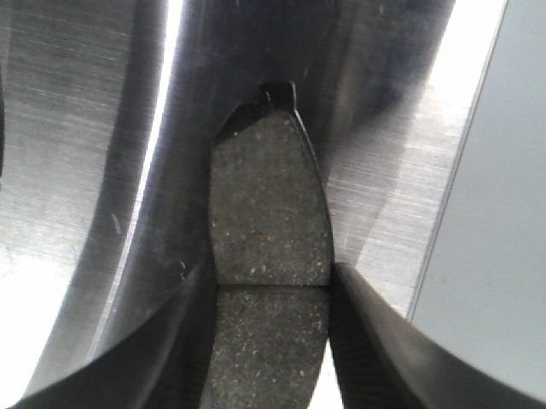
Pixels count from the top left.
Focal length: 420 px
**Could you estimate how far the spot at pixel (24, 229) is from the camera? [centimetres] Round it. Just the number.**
14

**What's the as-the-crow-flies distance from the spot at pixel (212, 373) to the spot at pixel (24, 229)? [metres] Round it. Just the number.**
0.07

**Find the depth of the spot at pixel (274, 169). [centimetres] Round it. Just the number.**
12

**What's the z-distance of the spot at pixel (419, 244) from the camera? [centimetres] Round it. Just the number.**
13

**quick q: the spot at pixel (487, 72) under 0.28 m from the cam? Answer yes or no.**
yes

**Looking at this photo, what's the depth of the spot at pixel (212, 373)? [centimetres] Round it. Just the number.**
12

